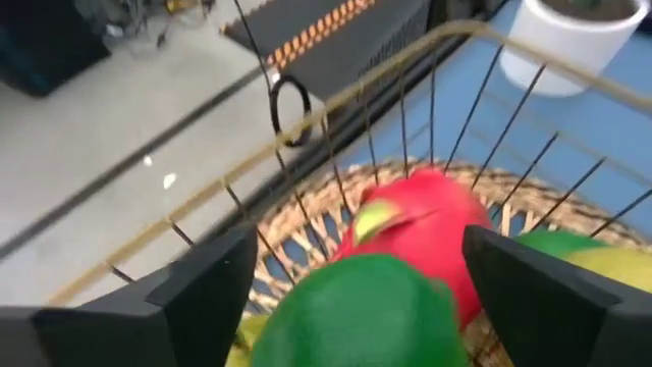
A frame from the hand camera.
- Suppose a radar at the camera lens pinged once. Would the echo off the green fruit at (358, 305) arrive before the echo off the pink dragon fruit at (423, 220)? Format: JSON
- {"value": "yes"}
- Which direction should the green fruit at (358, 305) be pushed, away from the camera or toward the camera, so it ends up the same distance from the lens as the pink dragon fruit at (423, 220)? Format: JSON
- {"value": "away from the camera"}
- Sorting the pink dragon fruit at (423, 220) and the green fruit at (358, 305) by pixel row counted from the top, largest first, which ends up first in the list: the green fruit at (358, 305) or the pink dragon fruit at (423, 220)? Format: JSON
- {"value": "the green fruit"}
